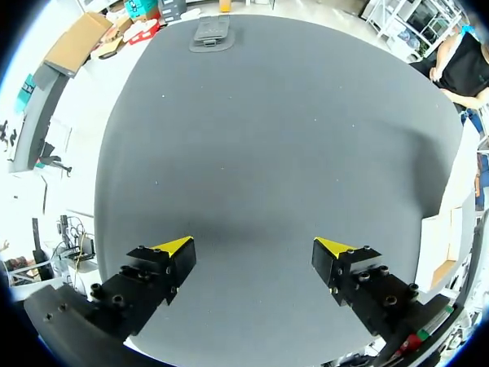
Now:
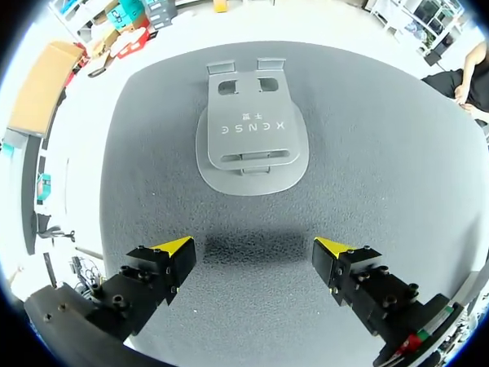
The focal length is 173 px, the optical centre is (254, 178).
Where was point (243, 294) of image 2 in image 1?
[190, 83]
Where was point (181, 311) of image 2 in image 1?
[154, 99]
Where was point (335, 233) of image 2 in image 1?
[241, 62]
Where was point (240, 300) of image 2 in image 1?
[188, 86]
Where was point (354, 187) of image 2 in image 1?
[254, 51]
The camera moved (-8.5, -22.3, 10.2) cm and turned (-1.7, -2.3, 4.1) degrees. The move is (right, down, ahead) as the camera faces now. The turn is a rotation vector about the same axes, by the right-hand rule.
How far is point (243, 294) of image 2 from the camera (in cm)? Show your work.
Same point in image 1: (190, 83)
Lens distortion: too large to triangulate
Depth ≈ 10.7 cm
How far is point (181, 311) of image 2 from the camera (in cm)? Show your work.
Same point in image 1: (154, 99)
Lens distortion: too large to triangulate
Depth ≈ 10.3 cm
